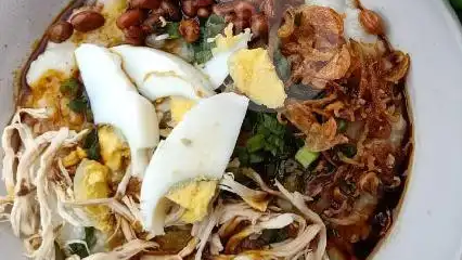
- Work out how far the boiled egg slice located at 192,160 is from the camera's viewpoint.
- 0.386 metres.
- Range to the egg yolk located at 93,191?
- 0.391 metres.
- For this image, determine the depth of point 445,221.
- 0.387 metres.
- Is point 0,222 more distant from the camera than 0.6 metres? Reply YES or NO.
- NO.
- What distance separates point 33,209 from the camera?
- 0.402 metres.
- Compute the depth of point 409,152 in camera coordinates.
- 0.403 metres.
